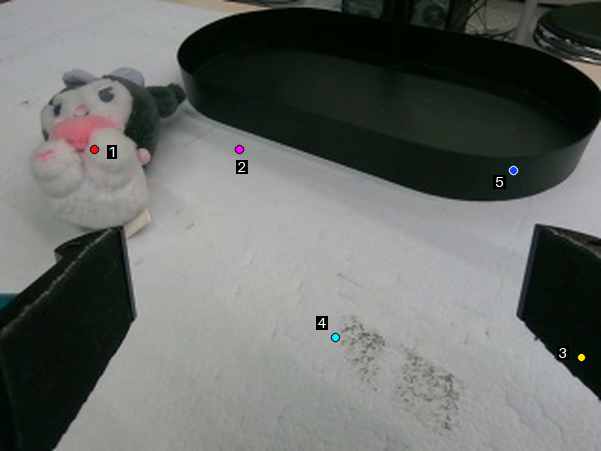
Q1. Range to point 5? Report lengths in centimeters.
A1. 21.0 centimeters

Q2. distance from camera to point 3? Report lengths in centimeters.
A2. 7.8 centimeters

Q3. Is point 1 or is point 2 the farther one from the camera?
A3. point 2

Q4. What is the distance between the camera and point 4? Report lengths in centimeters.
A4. 16.8 centimeters

